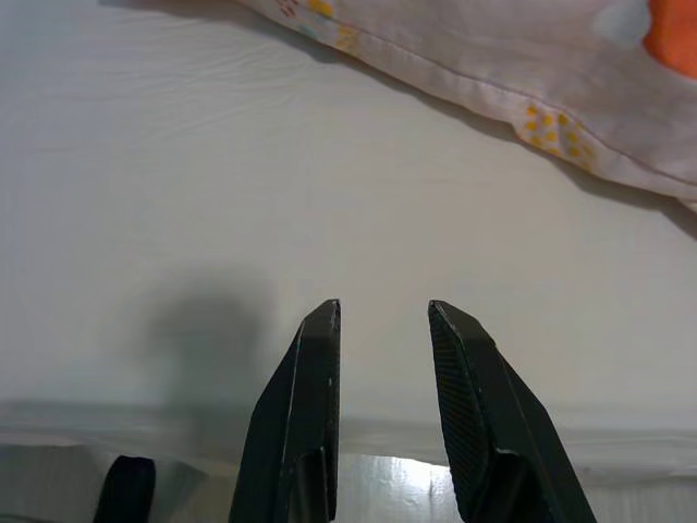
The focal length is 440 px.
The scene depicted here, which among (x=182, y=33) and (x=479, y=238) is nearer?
(x=479, y=238)

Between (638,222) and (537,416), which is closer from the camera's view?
(537,416)

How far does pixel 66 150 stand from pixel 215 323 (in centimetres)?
17.3

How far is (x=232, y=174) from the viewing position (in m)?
0.299

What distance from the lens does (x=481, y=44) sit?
0.803 ft

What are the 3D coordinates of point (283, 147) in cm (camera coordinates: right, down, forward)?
(-4.3, -7.5, 30.3)

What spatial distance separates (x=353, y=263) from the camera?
0.911 ft

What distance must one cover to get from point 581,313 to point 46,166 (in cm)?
37.3

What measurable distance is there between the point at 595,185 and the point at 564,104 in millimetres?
65

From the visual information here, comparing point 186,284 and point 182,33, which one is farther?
point 182,33

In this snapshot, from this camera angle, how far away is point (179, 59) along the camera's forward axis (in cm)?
33.4

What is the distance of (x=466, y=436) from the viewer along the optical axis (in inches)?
3.05

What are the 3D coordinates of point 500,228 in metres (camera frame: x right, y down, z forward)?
(0.099, -0.018, 0.281)

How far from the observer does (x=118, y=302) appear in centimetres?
27.4

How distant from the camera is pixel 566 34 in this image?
222 millimetres

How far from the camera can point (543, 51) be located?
234 millimetres

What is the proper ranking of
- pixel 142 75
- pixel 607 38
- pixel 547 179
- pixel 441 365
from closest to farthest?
pixel 441 365
pixel 607 38
pixel 547 179
pixel 142 75

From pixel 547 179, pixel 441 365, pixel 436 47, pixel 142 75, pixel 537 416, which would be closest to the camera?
pixel 537 416

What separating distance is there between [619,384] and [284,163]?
24.9 cm

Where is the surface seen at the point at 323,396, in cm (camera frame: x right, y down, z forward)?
(-0.4, 2.4, 7.5)

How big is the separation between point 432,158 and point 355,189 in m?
0.056

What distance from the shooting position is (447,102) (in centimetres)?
30.4

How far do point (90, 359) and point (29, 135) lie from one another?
0.180 metres
